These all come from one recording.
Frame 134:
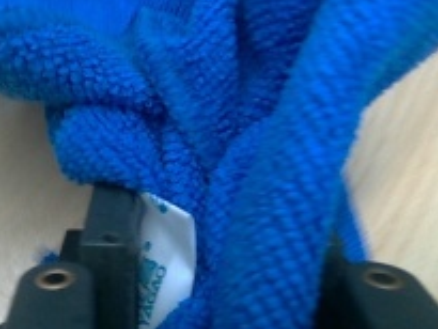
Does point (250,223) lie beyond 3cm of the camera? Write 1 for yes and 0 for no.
1
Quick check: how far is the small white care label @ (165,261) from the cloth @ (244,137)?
3.0cm
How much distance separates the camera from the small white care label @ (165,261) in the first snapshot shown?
9.1cm
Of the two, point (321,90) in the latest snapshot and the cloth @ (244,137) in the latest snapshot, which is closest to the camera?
point (321,90) in the latest snapshot
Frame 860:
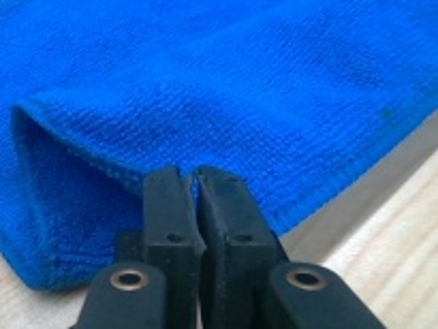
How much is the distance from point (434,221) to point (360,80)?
5.7cm
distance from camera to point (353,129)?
17.0cm
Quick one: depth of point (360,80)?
18.4cm
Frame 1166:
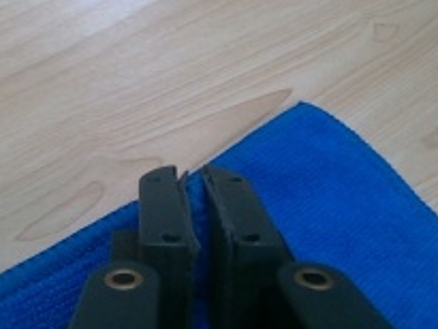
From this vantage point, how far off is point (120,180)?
17.0cm
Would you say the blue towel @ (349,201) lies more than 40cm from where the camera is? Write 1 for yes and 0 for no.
0
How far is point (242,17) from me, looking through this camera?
23.4cm
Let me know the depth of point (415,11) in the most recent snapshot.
27.1cm
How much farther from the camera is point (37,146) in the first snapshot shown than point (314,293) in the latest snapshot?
6.0cm
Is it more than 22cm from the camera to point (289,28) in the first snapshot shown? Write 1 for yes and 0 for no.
0
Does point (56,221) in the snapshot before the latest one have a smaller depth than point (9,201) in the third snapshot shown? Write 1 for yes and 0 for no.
1
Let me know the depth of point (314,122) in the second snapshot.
16.4cm
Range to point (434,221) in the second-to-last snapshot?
16.3cm
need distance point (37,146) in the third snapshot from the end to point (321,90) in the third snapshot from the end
8.9cm
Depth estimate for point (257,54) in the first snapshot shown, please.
9.7cm
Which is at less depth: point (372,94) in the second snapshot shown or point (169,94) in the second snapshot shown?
point (169,94) in the second snapshot shown
